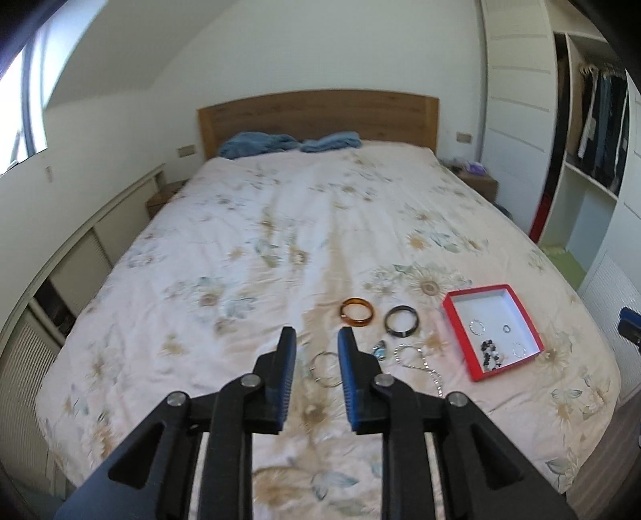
I'm trying to tell which is farther from the camera, the headboard at (317, 116) or point (426, 223). The headboard at (317, 116)
Which is closer to where the photo was taken from, point (254, 271) or point (175, 88)? Point (254, 271)
What's the distance to point (264, 199) from the camera position? 1.000 m
